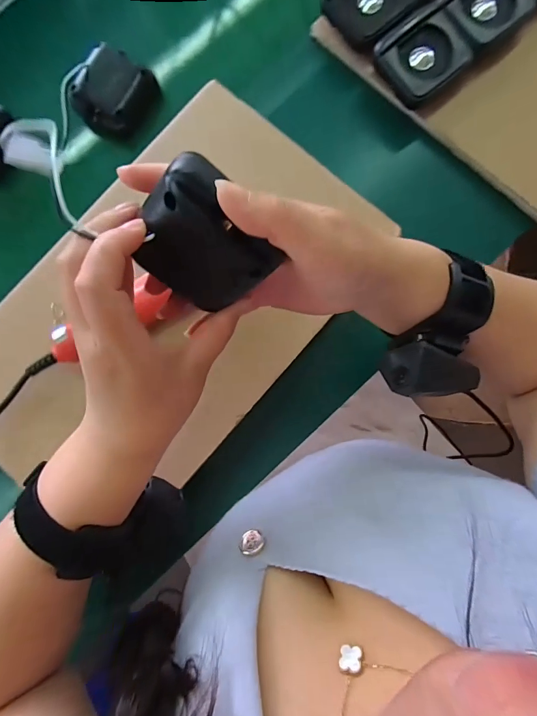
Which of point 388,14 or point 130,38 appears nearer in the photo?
point 388,14

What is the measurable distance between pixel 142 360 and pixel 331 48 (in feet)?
1.253

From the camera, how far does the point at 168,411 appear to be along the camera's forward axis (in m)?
0.210

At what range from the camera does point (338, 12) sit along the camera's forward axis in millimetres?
339

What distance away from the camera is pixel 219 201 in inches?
6.05

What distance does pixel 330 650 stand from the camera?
0.641 feet

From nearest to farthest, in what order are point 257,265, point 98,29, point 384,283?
point 257,265 < point 384,283 < point 98,29

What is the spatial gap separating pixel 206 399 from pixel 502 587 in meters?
0.240

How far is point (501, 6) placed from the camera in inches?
13.04

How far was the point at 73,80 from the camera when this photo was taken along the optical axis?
348mm

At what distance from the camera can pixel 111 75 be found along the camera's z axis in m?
0.354

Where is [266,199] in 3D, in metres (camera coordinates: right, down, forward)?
(-0.001, -0.068, 0.157)

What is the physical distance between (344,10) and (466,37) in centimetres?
11.3

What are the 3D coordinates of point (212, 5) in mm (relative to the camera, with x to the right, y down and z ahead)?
(-118, -739, 767)

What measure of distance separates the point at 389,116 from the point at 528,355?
27.4 cm

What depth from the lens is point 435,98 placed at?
36.0 centimetres

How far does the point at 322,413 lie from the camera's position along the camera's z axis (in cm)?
34.3

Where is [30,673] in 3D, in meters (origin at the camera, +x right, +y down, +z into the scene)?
(-0.142, 0.189, 0.218)

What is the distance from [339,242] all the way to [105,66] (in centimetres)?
34.9

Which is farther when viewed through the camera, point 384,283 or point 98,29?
point 98,29

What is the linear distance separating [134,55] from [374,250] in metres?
0.911

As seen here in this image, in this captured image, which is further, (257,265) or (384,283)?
(384,283)

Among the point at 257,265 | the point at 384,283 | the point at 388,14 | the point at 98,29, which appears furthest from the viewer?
the point at 98,29
